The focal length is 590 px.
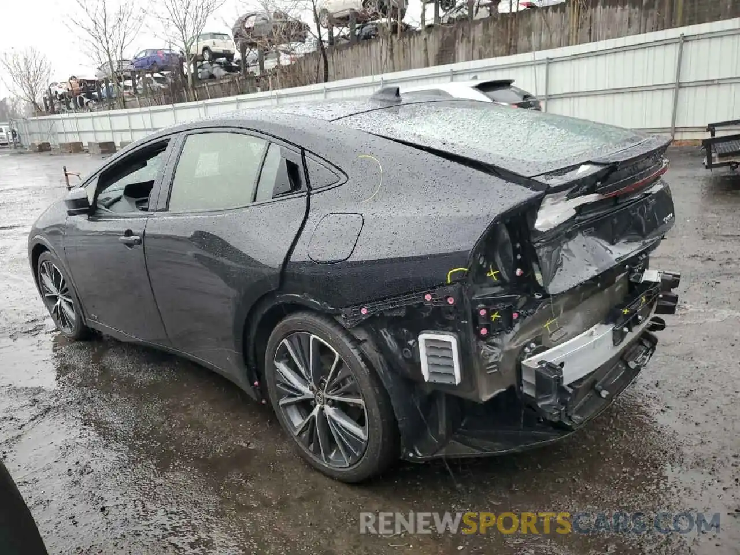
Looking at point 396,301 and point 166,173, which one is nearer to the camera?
point 396,301

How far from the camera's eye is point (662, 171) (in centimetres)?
279

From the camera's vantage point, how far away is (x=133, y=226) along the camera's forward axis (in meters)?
3.51

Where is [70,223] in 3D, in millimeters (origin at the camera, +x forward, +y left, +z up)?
(4137, 2114, 382)

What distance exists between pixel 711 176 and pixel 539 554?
9.01m

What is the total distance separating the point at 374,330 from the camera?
2369 millimetres

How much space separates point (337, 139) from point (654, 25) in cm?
1371

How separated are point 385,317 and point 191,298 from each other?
4.45 feet

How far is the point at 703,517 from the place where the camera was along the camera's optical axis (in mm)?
2318

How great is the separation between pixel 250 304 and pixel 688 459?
2146 millimetres

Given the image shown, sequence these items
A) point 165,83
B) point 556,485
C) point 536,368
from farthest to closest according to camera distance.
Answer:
point 165,83
point 556,485
point 536,368

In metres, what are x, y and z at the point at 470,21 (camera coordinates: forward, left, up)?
(17.31, -2.97, 7.58)

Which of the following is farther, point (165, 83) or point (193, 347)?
point (165, 83)

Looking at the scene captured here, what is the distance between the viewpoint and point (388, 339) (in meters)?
2.33

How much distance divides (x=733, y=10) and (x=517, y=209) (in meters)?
13.4

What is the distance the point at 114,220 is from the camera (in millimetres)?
3723

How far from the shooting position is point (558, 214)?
7.14ft

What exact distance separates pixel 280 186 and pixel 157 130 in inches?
55.8

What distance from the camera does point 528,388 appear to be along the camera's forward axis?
7.21ft

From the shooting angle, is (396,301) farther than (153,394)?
No

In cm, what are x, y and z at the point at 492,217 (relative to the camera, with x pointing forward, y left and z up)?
(207, -43, 21)

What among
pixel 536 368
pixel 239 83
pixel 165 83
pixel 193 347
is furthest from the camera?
pixel 165 83

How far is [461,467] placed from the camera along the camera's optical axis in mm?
2727
